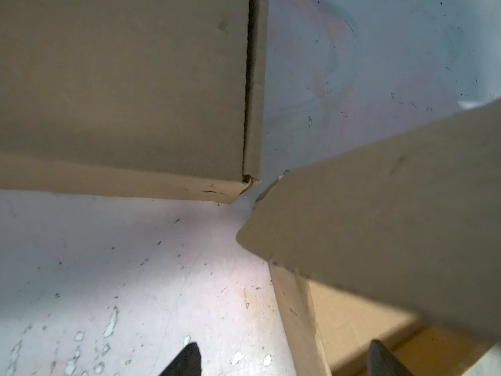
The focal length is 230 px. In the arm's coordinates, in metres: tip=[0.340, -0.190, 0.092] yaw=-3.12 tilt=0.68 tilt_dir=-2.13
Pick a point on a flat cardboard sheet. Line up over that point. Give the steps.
Flat cardboard sheet: at (103, 80)
Spot straight below the gripper: (233, 303)
Offset right in the image: about -0.070 m
Offset up in the image: about 0.107 m
Image right, in the arm's axes = (cos(yaw), sin(yaw)) = (cos(-3.12), sin(-3.12)) = (-1.000, -0.022)
Image up, in the arm's axes = (-sin(yaw), cos(yaw)) = (0.022, -1.000)
Move = offset right * image right + offset up * image up = -0.070 * (-1.000, -0.022) + 0.107 * (0.022, -1.000) = (0.072, -0.105) m
Goal = tip + move = (0.340, -0.190) + (0.072, -0.105) = (0.412, -0.295) m
Length of the move = sqrt(0.072^2 + (-0.105)^2) = 0.127 m
Lined up before moving (within 0.02 m)? 0.127 >= 0.02, so no
